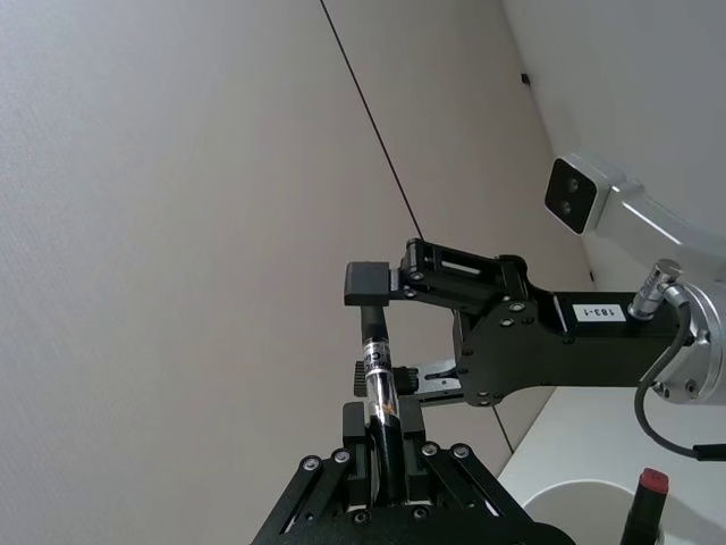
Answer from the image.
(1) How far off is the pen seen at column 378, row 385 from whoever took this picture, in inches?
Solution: Around 6.3 inches.
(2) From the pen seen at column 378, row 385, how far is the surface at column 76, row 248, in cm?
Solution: 24.2 centimeters or so.
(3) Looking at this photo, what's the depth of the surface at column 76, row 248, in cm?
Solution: The camera is 29.3 centimeters from the surface at column 76, row 248.
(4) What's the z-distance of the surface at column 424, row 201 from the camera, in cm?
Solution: About 53.8 centimeters from the camera.
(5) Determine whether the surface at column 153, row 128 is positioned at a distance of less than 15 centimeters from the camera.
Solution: no
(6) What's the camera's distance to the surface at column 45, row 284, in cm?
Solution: 27.8 centimeters or so.
